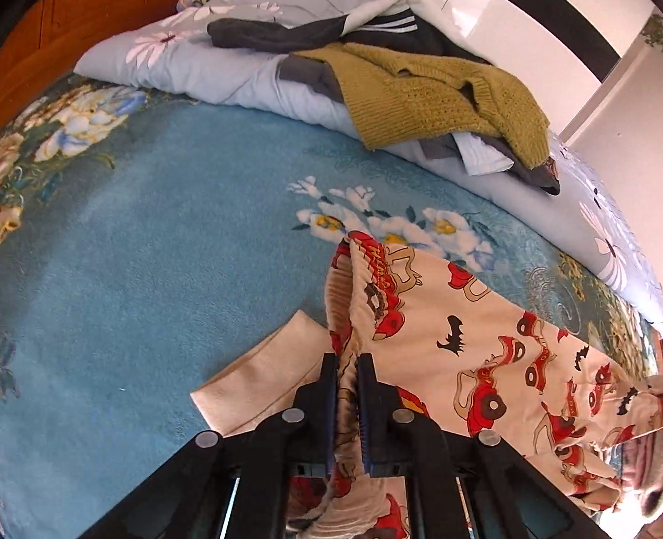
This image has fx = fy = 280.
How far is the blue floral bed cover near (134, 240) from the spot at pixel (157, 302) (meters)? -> It comes to 0.063 meters.
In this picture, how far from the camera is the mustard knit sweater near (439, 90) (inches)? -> It's about 10.9 inches away.
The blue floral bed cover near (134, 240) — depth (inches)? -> Around 7.3 inches.
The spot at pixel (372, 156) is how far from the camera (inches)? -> Its depth is about 12.7 inches.
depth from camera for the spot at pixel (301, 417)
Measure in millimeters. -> Somewhere near 71 millimeters.
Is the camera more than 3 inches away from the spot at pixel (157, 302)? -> Yes
